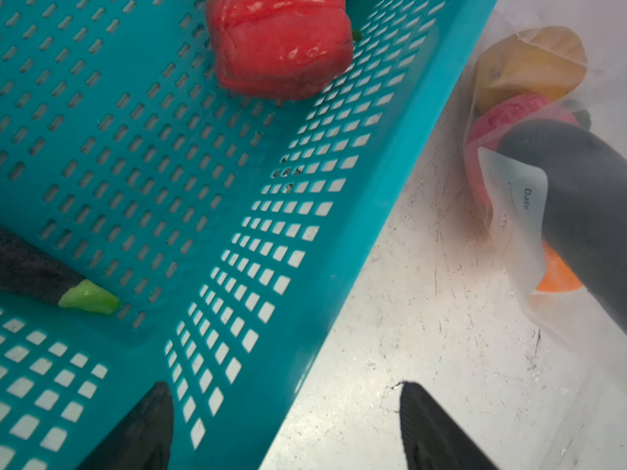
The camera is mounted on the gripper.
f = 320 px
If arms enter from the left and right edges of the photo and the nearer arm always does the grasp, should the left arm take the teal plastic basket at pixel (30, 59)? -> Yes
Imagine arms parked at each side of the frame. Which arm, left or right, would need to stretch less to reach the teal plastic basket at pixel (30, 59)? -> Left
